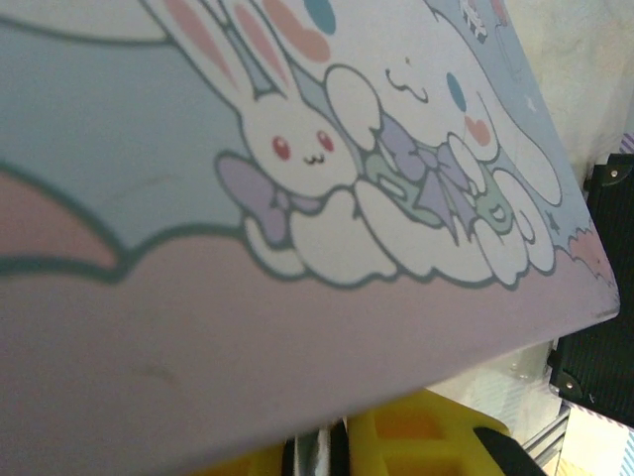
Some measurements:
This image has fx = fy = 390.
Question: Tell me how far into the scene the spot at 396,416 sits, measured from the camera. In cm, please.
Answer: approx. 6.8 cm

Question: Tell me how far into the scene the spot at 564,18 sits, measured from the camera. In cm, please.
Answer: approx. 34.9 cm

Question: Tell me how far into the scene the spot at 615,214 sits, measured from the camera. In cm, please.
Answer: approx. 43.4 cm

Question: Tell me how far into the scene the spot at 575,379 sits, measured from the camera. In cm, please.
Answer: approx. 46.2 cm

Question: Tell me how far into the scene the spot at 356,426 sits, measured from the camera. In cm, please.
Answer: approx. 6.3 cm

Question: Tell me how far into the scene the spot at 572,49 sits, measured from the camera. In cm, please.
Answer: approx. 37.3 cm

